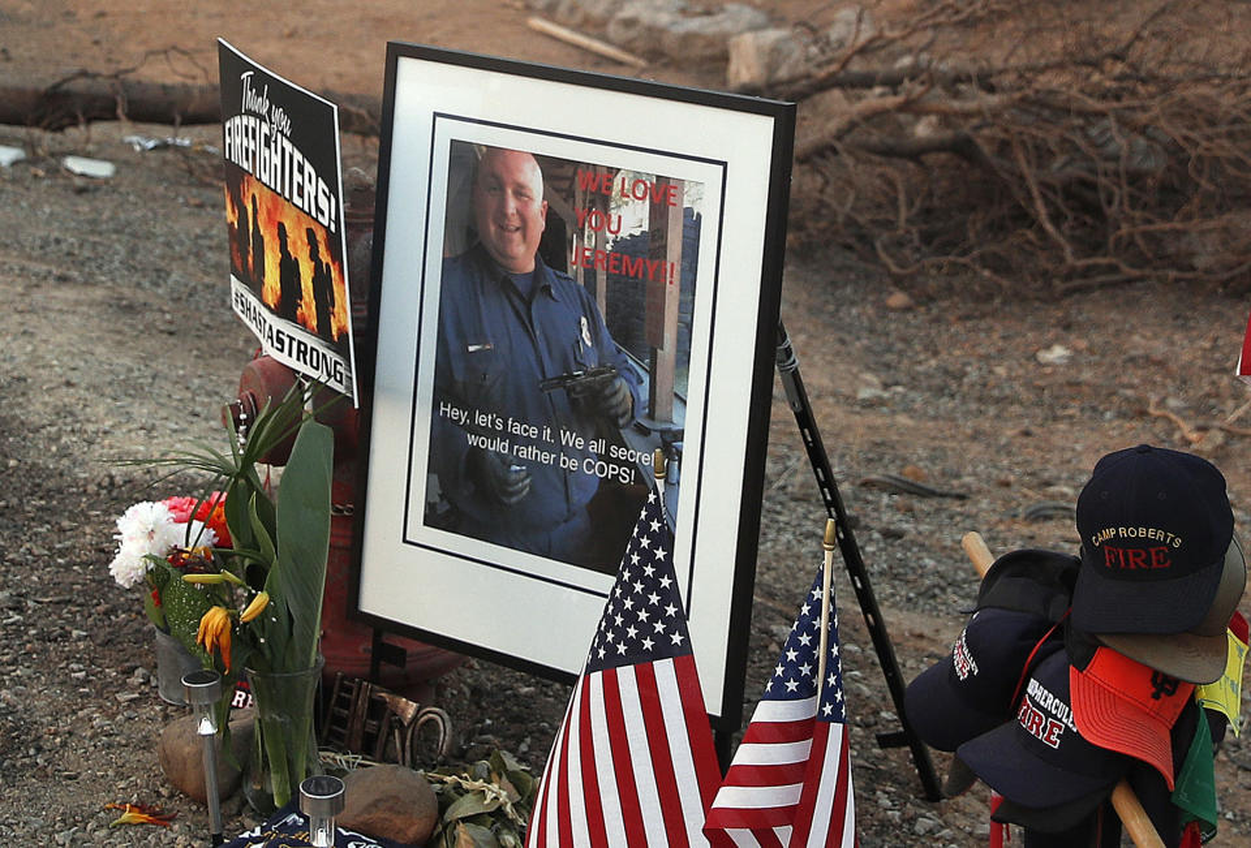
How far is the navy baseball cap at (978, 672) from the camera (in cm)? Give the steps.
Edges: (1038, 616), (924, 742)
Physical size: about 28.6 cm
Size in the image = sqrt((1038 - 924)^2 + (742 - 616)^2) = 170 px
Focal length: about 1370 px
Depth = focal length * physical size / size in the image = 1370 * 28.6 / 170 = 230.5 cm
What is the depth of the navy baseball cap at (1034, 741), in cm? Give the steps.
Edges: (1032, 662), (1123, 778)
Physical size: about 23.0 cm
Size in the image = sqrt((1123 - 1032)^2 + (778 - 662)^2) = 147 px
Depth = focal length * physical size / size in the image = 1370 * 23.0 / 147 = 214.4 cm
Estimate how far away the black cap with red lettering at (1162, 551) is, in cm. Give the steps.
Edges: (1149, 445), (1149, 635)
Physical size: about 28.2 cm
Size in the image = 635 - 445 = 190 px
Depth = focal length * physical size / size in the image = 1370 * 28.2 / 190 = 203.3 cm
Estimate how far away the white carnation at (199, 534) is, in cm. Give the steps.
Edges: (178, 534), (215, 534)
Physical size: about 8.3 cm
Size in the image = 215 - 178 = 37 px
Depth = focal length * physical size / size in the image = 1370 * 8.3 / 37 = 307.3 cm
